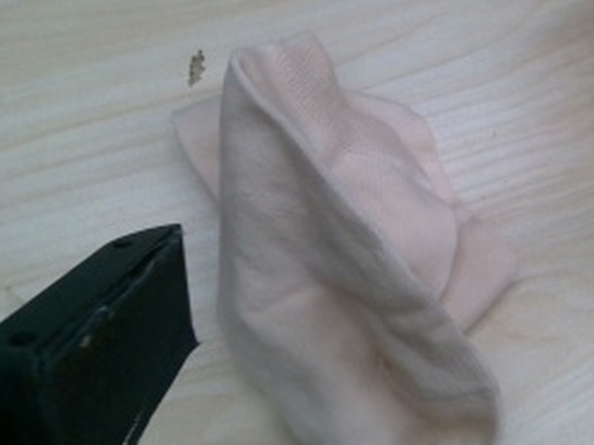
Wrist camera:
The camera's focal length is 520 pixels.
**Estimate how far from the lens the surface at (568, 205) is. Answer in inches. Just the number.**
7.4

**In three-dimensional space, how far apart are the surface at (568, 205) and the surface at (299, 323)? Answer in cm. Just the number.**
11.3

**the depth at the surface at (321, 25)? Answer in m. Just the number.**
0.217

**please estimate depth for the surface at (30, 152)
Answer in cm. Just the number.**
20.9

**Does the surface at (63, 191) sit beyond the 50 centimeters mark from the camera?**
no

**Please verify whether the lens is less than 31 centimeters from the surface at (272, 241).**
yes

